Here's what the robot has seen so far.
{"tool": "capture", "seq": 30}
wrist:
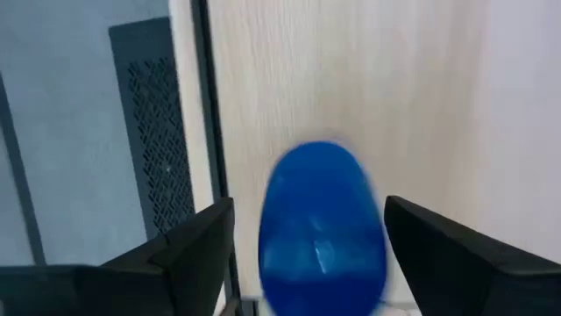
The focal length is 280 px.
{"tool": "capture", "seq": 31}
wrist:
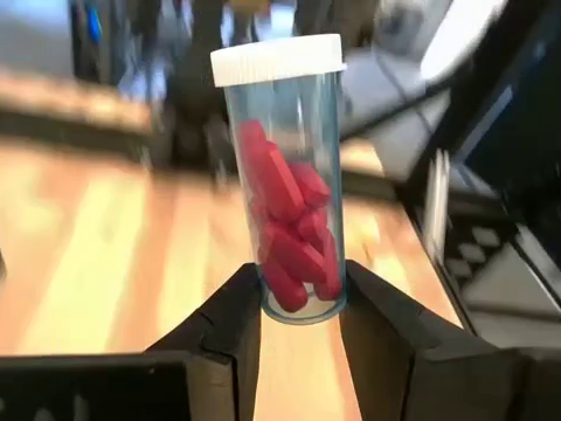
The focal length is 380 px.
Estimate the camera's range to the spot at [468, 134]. 545 mm from the camera.
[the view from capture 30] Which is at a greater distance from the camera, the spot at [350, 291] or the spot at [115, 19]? The spot at [115, 19] is deeper.
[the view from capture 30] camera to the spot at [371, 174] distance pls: That's 161 mm.
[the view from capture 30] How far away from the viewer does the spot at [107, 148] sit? Close to 1170 mm.
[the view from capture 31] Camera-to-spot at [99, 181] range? About 484 mm from the camera.
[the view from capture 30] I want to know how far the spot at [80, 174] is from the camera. I'd estimate 1221 mm.
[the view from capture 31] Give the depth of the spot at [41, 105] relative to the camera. Close to 575 mm.
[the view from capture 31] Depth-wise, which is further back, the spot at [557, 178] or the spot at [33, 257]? I'd go with the spot at [557, 178].
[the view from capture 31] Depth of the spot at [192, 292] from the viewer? The camera is 398 mm from the spot at [192, 292].
